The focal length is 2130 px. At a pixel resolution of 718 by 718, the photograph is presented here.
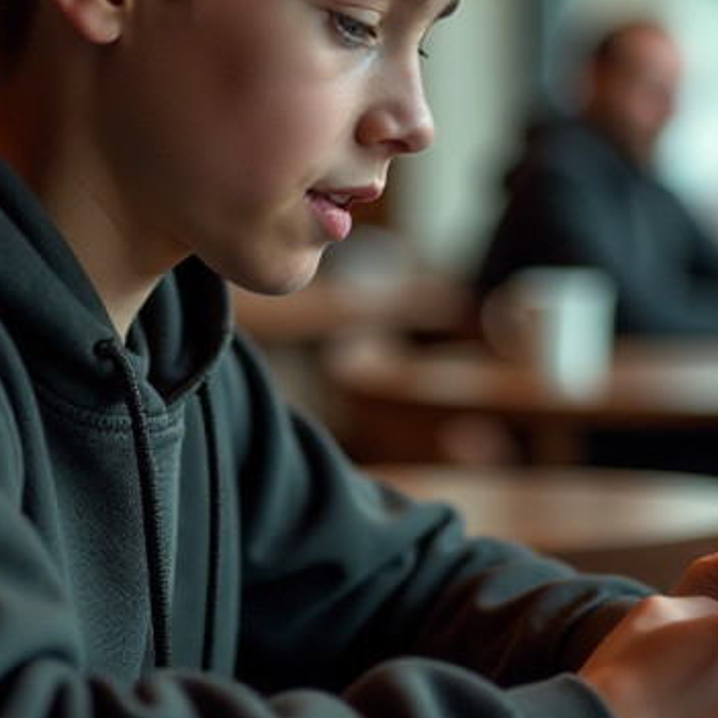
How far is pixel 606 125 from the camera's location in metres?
4.96

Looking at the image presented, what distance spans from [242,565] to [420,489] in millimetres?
1275

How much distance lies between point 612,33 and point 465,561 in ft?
12.1

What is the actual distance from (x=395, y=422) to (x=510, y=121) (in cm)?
347

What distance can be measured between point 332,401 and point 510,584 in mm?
4565

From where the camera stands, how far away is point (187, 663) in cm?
132

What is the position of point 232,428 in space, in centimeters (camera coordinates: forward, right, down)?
(140, -8, 5)

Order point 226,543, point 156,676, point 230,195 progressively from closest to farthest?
1. point 156,676
2. point 230,195
3. point 226,543

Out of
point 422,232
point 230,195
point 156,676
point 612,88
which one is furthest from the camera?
point 422,232

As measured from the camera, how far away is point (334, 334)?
17.5ft

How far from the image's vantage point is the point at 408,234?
684 centimetres

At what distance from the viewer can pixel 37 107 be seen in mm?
1154

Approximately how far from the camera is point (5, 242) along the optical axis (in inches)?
42.1

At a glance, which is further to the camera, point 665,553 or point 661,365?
point 661,365

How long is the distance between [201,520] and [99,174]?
0.27 metres

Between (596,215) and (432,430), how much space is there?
1337 mm

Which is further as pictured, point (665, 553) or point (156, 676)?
point (665, 553)

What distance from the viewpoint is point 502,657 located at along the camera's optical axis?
1.26 m

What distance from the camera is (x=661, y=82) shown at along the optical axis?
4884 millimetres

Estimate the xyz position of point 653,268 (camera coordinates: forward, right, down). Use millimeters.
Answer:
(4880, 677, -206)

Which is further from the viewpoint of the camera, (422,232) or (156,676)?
(422,232)

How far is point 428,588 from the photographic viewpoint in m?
1.37

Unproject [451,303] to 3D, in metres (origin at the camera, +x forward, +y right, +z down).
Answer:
(5.66, 0.24, -0.15)
